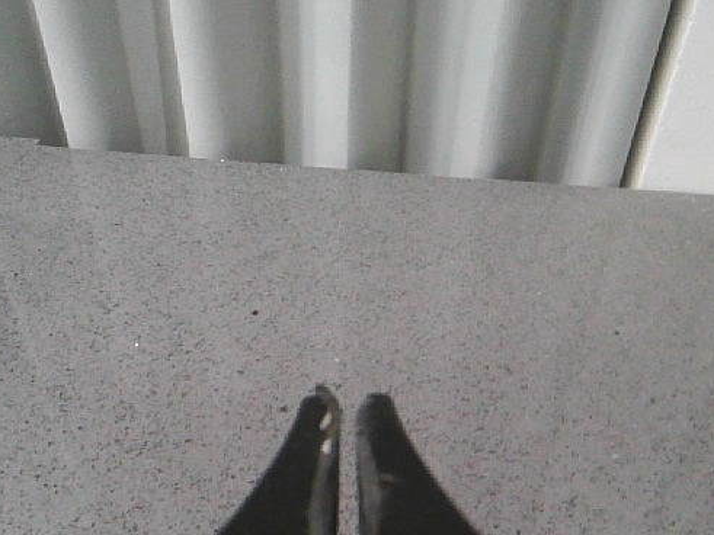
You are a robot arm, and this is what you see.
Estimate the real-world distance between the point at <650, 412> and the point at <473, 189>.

~27 centimetres

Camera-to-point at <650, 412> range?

~44 centimetres

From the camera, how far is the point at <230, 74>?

~65 centimetres

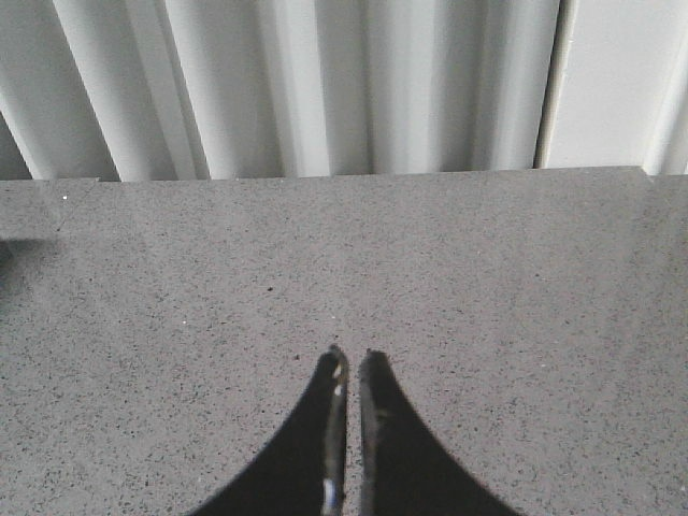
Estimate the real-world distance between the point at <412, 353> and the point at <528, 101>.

~34 centimetres

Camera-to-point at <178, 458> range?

~37 centimetres

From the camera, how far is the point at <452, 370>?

~41 centimetres

